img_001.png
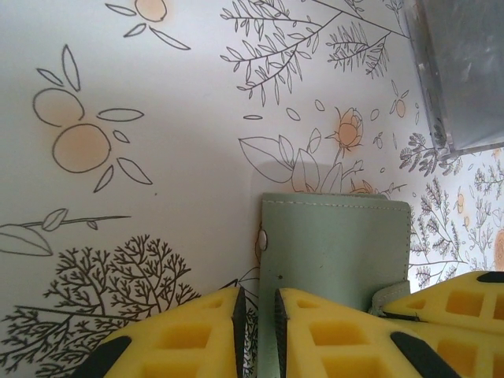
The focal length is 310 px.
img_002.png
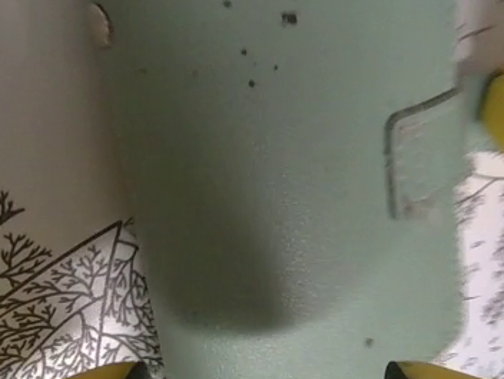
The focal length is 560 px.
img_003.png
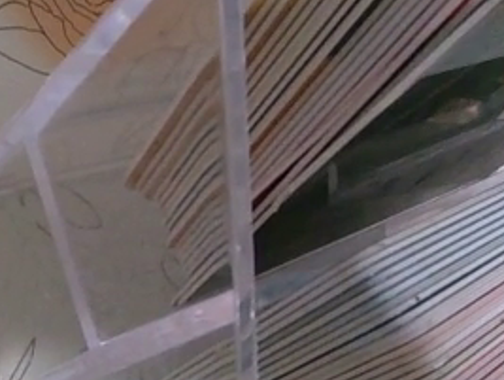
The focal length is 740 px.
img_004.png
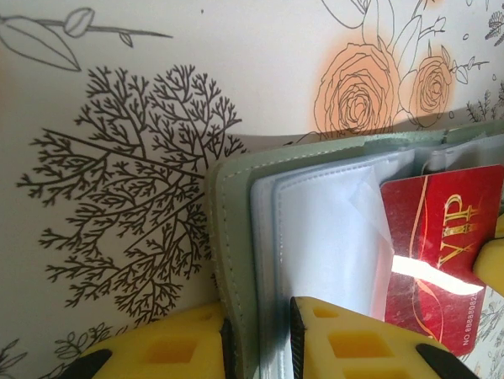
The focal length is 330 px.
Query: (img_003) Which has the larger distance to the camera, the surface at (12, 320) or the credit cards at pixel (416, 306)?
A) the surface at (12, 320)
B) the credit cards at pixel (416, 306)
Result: A
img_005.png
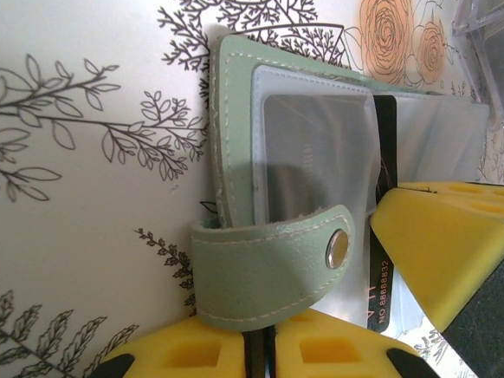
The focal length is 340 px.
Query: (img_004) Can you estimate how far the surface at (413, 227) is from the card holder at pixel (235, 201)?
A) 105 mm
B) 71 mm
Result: B
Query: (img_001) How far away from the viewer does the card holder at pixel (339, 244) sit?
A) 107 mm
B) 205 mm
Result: A
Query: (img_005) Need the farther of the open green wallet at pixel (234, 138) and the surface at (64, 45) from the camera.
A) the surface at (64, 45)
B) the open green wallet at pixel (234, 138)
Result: B
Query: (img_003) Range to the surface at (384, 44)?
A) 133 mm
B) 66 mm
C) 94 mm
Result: B
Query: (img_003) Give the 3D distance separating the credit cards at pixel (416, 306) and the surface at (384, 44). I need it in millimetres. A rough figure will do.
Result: 26 mm
